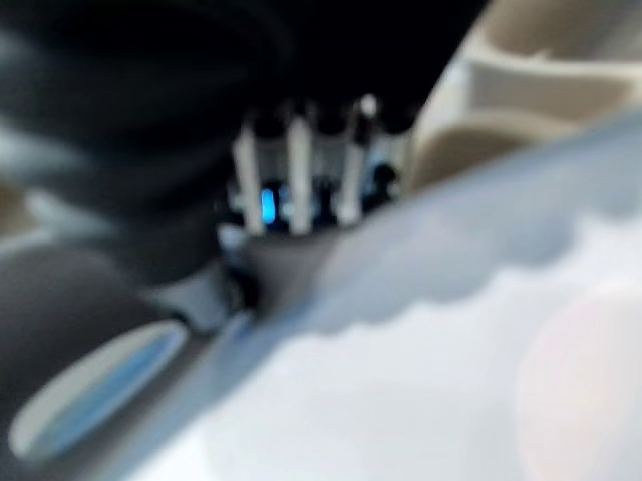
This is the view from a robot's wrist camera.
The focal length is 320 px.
* **point 29,344 or point 293,48 in front:** point 293,48
* **depth of point 562,270:** 10.4cm
* **measured depth of point 363,337:** 9.9cm
* **distance camera to point 410,234:** 9.9cm
* **point 484,227 distance to camera:** 9.6cm
